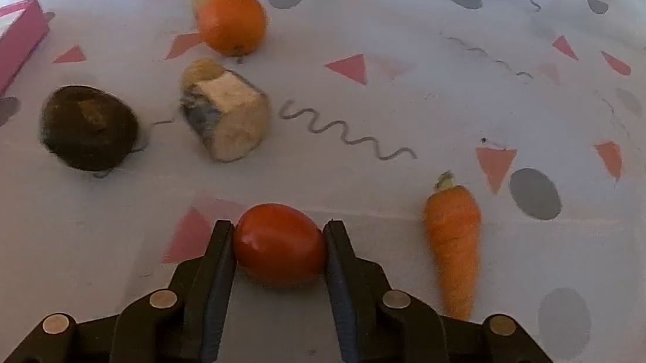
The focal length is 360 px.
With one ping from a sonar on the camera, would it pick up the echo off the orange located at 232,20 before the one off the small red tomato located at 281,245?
no
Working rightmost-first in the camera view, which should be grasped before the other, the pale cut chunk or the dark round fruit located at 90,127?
the pale cut chunk
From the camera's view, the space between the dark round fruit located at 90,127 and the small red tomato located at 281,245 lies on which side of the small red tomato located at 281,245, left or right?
left
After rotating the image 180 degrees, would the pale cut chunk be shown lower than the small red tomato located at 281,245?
yes
